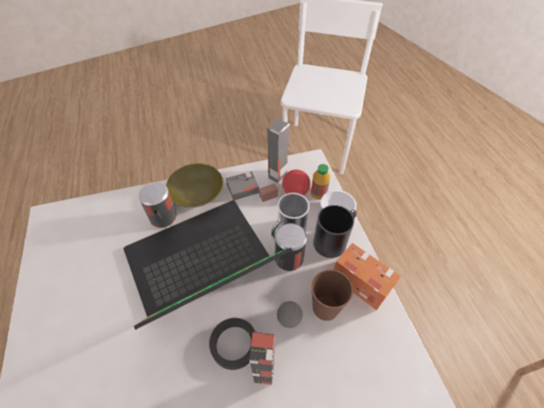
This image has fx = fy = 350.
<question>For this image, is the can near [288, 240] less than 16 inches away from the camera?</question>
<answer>no</answer>
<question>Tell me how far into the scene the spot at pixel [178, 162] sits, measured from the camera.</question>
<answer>It's 88.9 inches away.</answer>
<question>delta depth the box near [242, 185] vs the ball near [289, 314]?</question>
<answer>That's about 10.1 inches.</answer>
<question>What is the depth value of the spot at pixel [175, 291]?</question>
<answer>Its depth is about 32.3 inches.</answer>
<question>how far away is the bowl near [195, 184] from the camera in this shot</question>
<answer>Depth: 40.8 inches.</answer>
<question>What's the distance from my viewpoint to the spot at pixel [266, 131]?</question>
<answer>Around 96.2 inches.</answer>
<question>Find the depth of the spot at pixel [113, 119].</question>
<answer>Somewhere near 99.3 inches.</answer>
